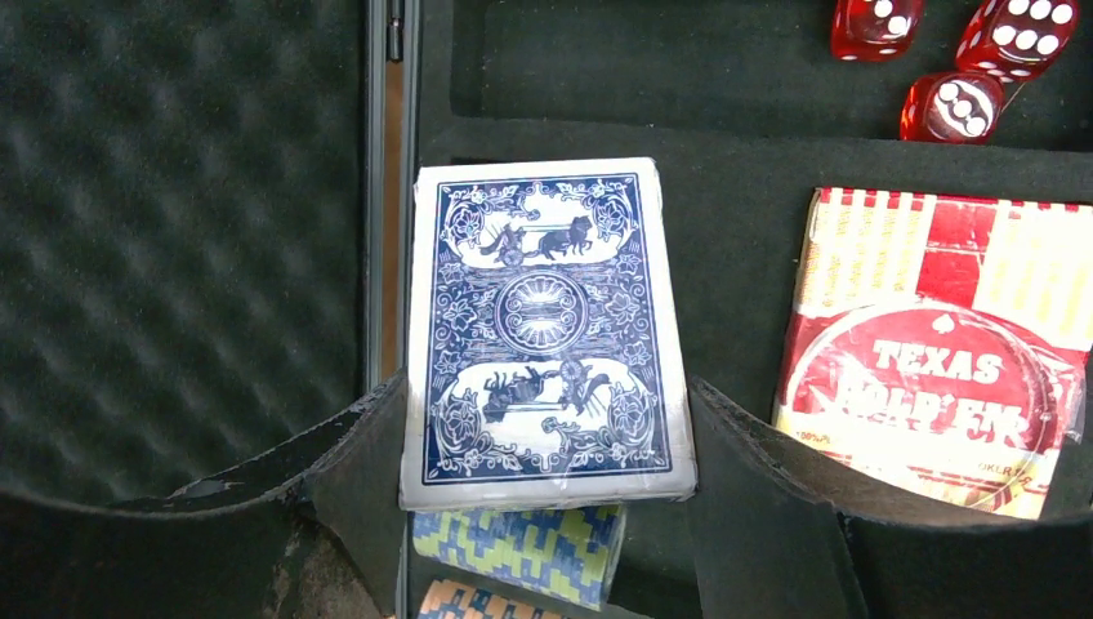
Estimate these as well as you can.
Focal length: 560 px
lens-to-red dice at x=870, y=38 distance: 14.0 centimetres
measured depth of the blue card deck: 12.2 centimetres
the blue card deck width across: 6.3 centimetres
